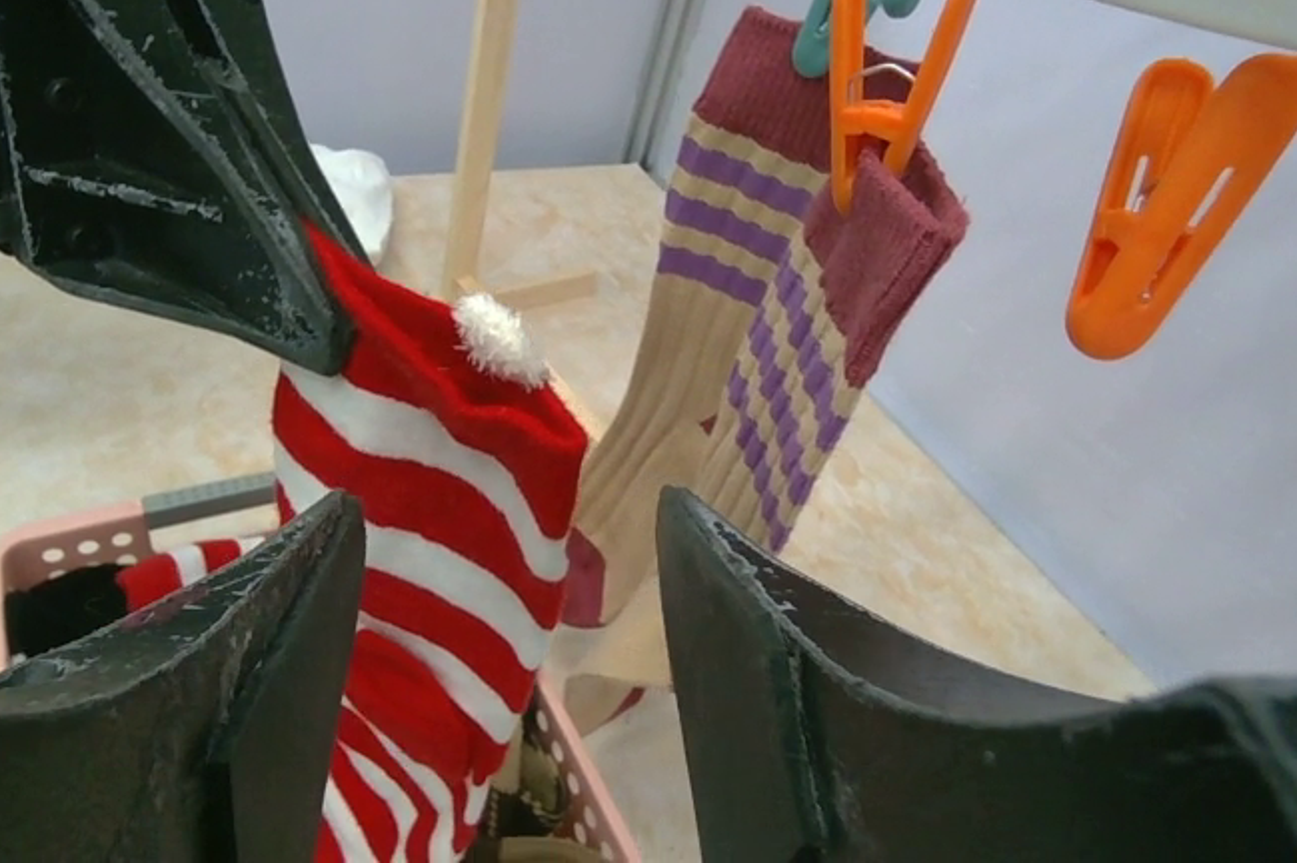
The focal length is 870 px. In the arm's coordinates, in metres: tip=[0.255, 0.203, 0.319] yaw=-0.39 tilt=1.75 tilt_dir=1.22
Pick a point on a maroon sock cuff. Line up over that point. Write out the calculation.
Maroon sock cuff: at (884, 244)
Spot straight below the gripper: (511, 508)
Offset right in the picture ~ 0.080 m
Offset up in the picture ~ 0.069 m
Picture right, in the arm's axes = (cos(yaw), sin(yaw)) = (cos(-0.39), sin(-0.39)) = (0.925, -0.380)
Picture up, in the arm's axes = (-sin(yaw), cos(yaw)) = (0.380, 0.925)
Move = offset right * picture right + offset up * picture up = 0.080 * (0.925, -0.380) + 0.069 * (0.380, 0.925) = (0.100, 0.033) m
Goal = tip + move = (0.255, 0.203) + (0.100, 0.033) = (0.355, 0.236) m
Distance to move = sqrt(0.100**2 + 0.033**2) = 0.105 m
Lined up already (within 0.02 m)? 0.105 >= 0.02, so no
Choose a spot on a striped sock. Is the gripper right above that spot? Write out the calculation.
Striped sock: at (748, 178)
Spot straight below the gripper: (511, 508)
Offset right in the picture ~ 0.085 m
Offset up in the picture ~ 0.184 m
Picture right, in the arm's axes = (cos(yaw), sin(yaw)) = (cos(-0.39), sin(-0.39)) = (0.925, -0.380)
Picture up, in the arm's axes = (-sin(yaw), cos(yaw)) = (0.380, 0.925)
Move = offset right * picture right + offset up * picture up = 0.085 * (0.925, -0.380) + 0.184 * (0.380, 0.925) = (0.149, 0.138) m
Goal = tip + move = (0.255, 0.203) + (0.149, 0.138) = (0.404, 0.341) m
Distance to move = sqrt(0.149**2 + 0.138**2) = 0.203 m
Lined up (within 0.02 m)? 0.203 >= 0.02, so no
